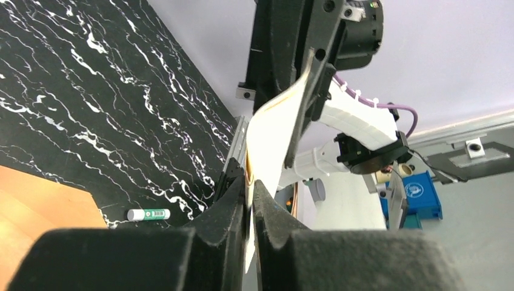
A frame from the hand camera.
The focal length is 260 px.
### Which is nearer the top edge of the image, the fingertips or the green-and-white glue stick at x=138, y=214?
the fingertips

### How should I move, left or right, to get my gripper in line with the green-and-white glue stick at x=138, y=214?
left

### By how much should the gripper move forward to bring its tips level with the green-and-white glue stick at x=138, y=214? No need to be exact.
about 5 in

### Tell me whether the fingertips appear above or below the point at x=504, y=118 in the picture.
below

